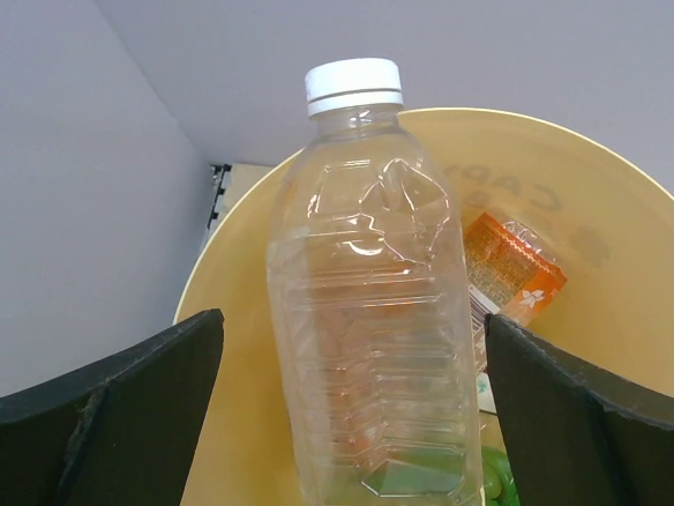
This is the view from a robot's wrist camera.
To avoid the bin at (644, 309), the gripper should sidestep left.
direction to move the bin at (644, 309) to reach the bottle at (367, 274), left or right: left
